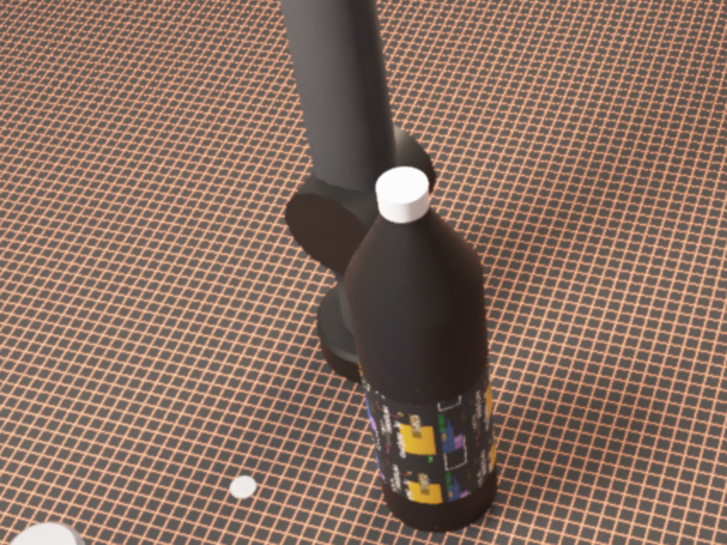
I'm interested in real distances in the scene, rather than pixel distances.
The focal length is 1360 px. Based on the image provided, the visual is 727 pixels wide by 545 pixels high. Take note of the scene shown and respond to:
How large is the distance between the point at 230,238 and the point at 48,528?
1.362ft

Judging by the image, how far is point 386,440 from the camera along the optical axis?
0.933 meters

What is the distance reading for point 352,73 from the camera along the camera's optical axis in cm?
89.5

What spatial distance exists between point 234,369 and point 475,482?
0.841 ft

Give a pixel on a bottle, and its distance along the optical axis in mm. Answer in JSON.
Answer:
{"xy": [424, 359], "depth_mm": 851}

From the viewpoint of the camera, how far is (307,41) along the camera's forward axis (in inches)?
34.55

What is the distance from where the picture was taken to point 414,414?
0.894 metres

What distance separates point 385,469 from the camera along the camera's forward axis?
0.970 meters

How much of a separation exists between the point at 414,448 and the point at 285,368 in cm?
22.8

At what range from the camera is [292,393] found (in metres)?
1.104

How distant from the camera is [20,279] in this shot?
4.033 feet

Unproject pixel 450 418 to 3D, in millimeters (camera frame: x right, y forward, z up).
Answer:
(57, 900, -97)

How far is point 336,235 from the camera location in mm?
987

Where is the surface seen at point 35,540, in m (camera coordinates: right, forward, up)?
(-0.211, 0.874, -0.172)
